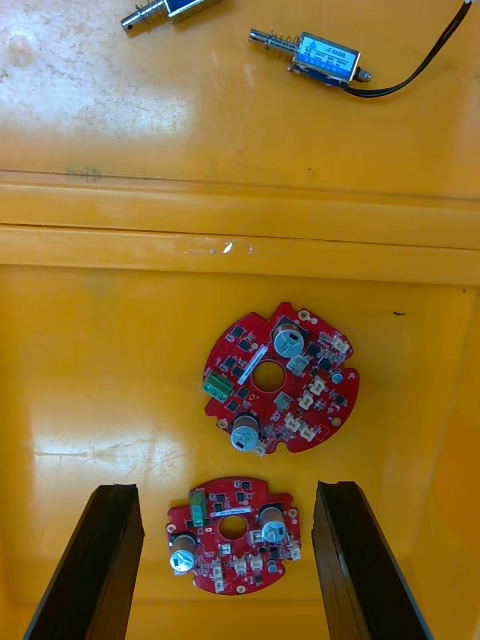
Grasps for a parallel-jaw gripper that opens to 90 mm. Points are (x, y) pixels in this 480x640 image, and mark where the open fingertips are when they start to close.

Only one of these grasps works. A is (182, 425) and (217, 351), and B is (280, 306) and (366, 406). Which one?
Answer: A

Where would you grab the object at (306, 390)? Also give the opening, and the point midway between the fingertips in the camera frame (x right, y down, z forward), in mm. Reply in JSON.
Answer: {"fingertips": [[199, 365], [283, 461]], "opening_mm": 88, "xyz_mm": [8, 65, 243]}

